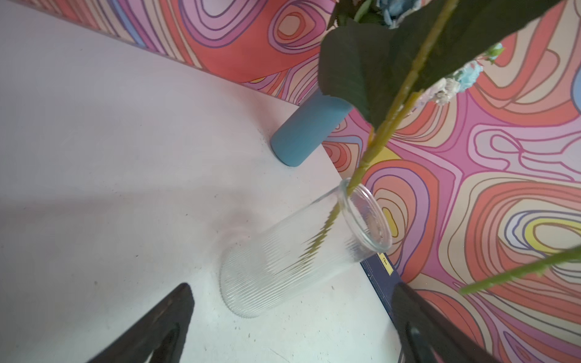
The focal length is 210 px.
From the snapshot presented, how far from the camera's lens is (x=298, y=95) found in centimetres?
78.0

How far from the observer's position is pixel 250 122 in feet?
1.64

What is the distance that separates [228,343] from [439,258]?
2.046ft

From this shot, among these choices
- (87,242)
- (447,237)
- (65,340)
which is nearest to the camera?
(65,340)

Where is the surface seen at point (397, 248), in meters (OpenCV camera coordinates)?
(0.349, 0.203, 0.667)

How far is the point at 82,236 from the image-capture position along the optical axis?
0.657ft

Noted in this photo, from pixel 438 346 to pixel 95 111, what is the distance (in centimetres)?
38.5

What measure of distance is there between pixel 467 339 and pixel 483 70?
0.70m

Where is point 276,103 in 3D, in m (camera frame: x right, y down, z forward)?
(-0.045, -0.233, 0.657)

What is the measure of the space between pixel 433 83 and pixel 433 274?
65.9 cm

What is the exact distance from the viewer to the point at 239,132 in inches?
17.63

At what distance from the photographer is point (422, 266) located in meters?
0.63

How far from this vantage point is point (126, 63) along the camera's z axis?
13.38 inches

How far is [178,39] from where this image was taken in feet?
1.43

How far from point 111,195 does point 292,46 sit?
562 mm

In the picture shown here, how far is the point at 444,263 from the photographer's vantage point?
23.31 inches

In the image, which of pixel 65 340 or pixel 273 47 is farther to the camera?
pixel 273 47

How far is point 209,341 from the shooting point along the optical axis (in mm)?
226

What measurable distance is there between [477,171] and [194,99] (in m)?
0.70

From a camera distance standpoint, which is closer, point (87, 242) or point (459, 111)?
point (87, 242)

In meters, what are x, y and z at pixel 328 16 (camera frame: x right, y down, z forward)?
(0.105, -0.432, 0.566)

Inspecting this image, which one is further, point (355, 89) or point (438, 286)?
point (438, 286)

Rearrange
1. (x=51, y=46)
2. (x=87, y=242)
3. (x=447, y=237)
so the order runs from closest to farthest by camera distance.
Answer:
(x=87, y=242) → (x=51, y=46) → (x=447, y=237)
